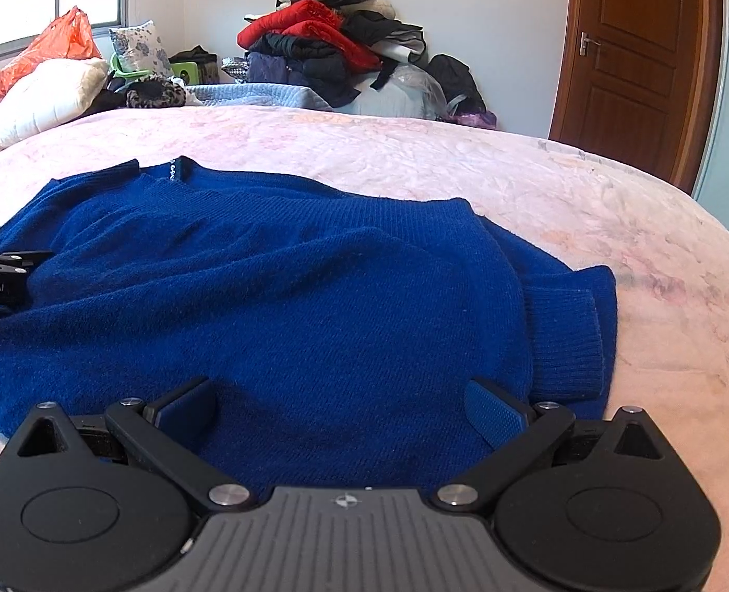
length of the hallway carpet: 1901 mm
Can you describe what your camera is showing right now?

A folded blue knitted garment lies on a pale pink bed in front of my gripper, with a pile of clothes and bedding and a brown door in the background.

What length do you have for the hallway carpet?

The hallway carpet is 1901 mm long.

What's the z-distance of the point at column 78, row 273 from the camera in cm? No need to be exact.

Roughly 18 cm from the viewpoint.

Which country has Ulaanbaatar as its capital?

Mongolia

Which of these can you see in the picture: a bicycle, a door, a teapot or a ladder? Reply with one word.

Door

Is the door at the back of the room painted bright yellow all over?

No, it's brown.

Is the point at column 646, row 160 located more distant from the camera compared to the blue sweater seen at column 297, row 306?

Yes.

